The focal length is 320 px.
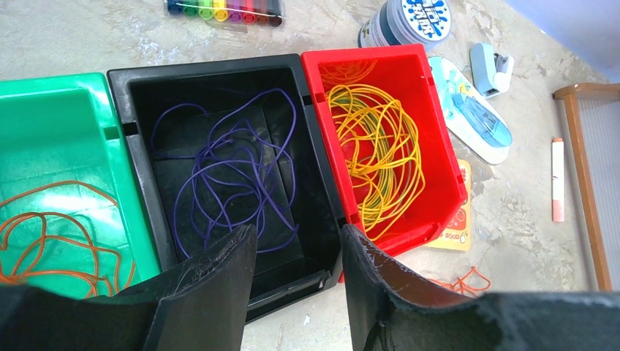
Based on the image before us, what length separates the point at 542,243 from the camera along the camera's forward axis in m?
0.43

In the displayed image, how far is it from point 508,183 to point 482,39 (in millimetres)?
200

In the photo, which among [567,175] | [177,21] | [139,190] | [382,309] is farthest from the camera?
[567,175]

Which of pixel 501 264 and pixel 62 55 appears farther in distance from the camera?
pixel 501 264

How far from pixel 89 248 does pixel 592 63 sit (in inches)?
29.53

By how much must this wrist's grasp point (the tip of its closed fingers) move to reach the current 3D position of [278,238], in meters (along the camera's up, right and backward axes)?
(-0.028, -0.024, -0.127)

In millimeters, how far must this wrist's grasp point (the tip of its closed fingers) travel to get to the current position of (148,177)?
92

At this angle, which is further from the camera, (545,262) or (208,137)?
(545,262)

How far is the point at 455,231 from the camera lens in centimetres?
35.2

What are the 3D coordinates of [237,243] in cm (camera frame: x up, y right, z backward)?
(-2.4, -2.8, -11.3)

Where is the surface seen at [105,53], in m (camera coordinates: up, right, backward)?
(0.098, -0.164, -0.243)

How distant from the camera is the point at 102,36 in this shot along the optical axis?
0.799 feet

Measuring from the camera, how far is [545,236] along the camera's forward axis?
43.2cm

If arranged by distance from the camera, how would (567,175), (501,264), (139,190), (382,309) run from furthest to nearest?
1. (567,175)
2. (501,264)
3. (139,190)
4. (382,309)

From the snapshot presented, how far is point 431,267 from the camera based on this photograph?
0.35m

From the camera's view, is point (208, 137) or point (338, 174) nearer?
point (338, 174)

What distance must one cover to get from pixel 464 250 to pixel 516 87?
0.26 meters

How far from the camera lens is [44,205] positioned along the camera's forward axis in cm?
21.5

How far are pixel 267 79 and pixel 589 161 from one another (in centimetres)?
52.6

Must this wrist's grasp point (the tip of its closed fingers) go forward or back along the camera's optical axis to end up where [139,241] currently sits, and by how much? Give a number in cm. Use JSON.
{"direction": "forward", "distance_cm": 2.1}

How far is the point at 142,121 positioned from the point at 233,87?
67mm

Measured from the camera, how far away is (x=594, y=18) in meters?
0.46

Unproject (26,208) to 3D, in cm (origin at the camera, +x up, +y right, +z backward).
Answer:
(-2.0, -19.6, -21.1)

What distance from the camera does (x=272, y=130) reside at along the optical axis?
27.9cm

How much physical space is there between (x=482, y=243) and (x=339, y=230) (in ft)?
0.83

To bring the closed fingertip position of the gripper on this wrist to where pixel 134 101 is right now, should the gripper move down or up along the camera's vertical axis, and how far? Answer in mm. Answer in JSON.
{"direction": "up", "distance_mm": 70}

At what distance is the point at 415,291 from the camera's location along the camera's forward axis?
7.3cm
